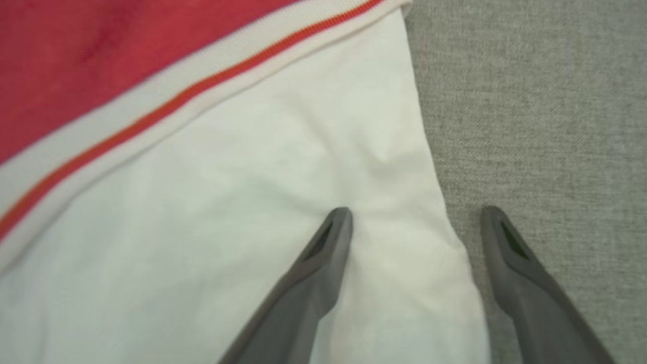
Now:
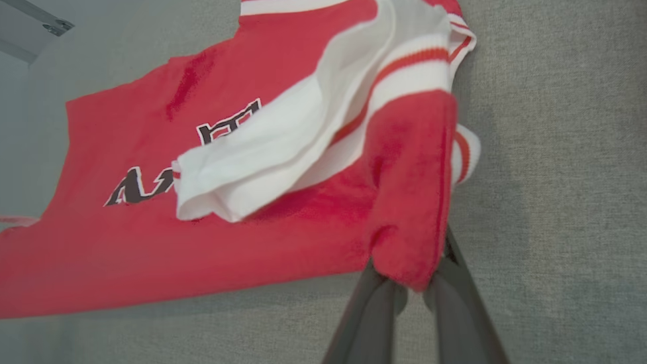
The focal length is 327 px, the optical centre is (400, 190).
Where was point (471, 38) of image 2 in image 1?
out of view
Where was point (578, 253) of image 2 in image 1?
[644, 130]
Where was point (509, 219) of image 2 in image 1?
[546, 78]
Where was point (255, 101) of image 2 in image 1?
out of view
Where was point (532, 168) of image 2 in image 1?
[573, 20]
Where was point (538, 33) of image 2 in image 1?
out of view
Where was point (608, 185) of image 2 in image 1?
out of view
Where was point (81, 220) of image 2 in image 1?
out of view
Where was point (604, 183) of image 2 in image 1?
out of view
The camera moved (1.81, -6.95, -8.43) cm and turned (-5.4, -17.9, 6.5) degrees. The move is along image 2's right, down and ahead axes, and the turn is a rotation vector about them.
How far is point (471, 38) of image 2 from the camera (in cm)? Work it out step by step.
Same point in image 1: out of view, so can't triangulate
Depth ~ 19.8 cm
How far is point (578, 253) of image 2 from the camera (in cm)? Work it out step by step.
Same point in image 1: (644, 130)
Lens distortion: small
Corrected for the turn = (644, 130) rotated by (5.4, 17.9, -6.5) degrees = (859, 20)
Shift in x = 859 - 578 = 281 px
Pixels from centre = 859 - 400 = 459 px
Depth = (focal length * move right - pixels from centre * move ahead) / shift = (327 * 1.81 - 459 * (-8.43)) / 281 = (591.87 - (-3869.37)) / 281 = 4461.24 / 281 = 15.9 cm
